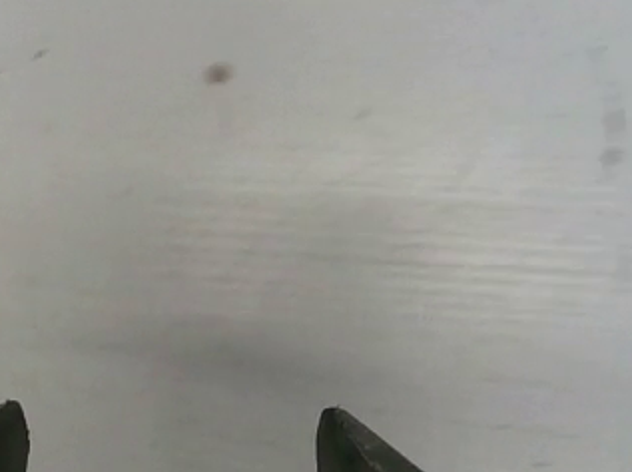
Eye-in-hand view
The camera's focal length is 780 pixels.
Prompt: Measure the straight-line distance from pixel (571, 96) to pixel (449, 393). In mm, please.
Response: 88mm

Prompt: How far into the scene is pixel (110, 439), counting from the camera, in mm?
Response: 231mm

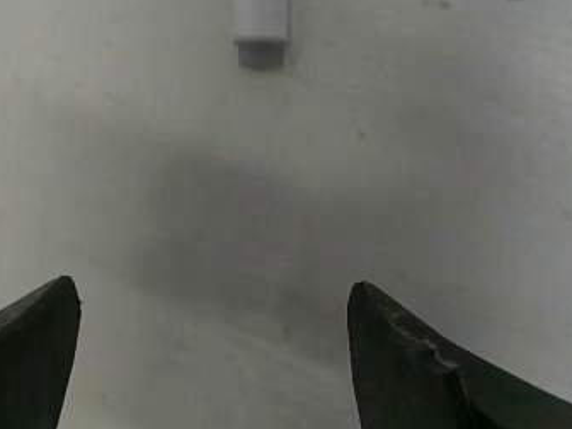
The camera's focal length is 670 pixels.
Prompt: Measure the straight-line distance from pixel (121, 285) to pixel (370, 184). In mm, please.
Response: 75mm

Prompt: How far into the scene is pixel (370, 184), counting from the camera, in mm?
Response: 166mm

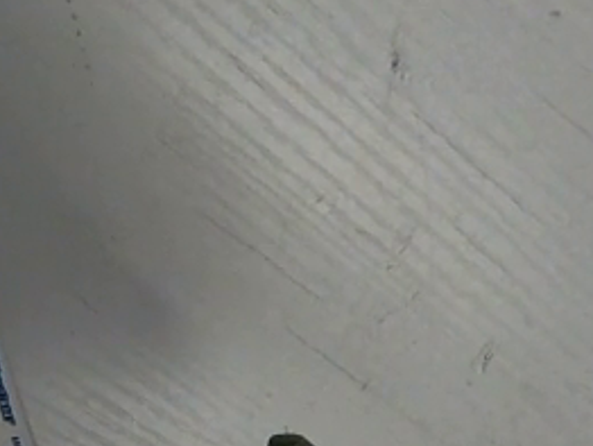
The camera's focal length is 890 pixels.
Prompt: Measure the straight-line distance from pixel (247, 193) to pixel (447, 159). In mm, please.
Response: 40mm

Prompt: How far into the scene is pixel (569, 118), counting from the camera, in mm?
Response: 189mm

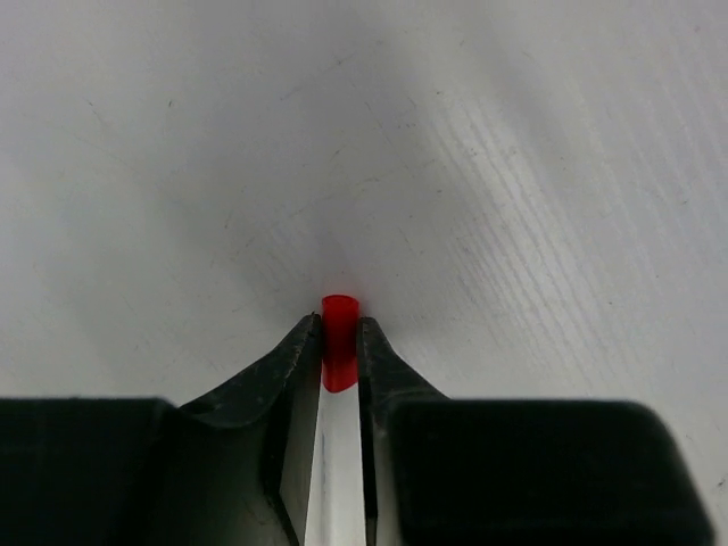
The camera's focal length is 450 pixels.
Prompt: Measure the straight-line distance from pixel (99, 72) to pixel (604, 166). In mm, please.
Response: 148mm

Prompt: How far into the scene is pixel (120, 283), counting from the camera, in mm?
Response: 153mm

